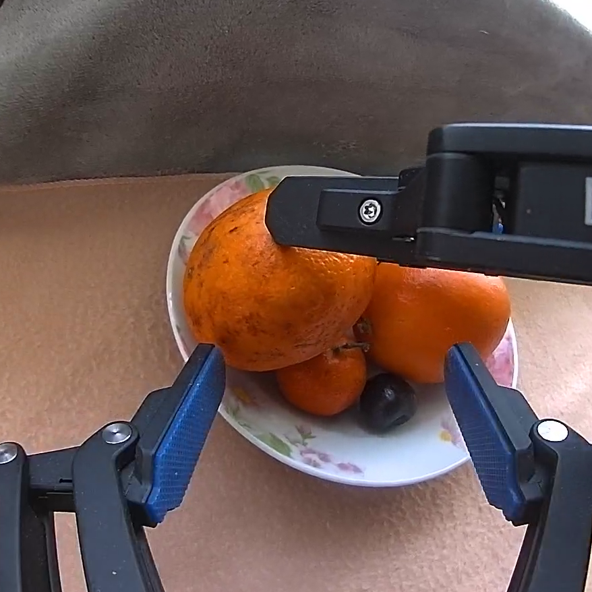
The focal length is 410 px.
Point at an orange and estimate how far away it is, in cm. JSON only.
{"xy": [275, 306], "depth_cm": 11.4}
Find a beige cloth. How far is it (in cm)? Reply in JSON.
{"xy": [54, 358], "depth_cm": 13.7}
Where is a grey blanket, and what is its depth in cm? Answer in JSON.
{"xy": [215, 2], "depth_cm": 14.3}
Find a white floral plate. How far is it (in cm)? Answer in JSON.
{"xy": [335, 449], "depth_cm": 14.2}
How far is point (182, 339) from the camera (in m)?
0.139
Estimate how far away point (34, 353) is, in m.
0.134
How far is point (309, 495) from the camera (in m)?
0.144
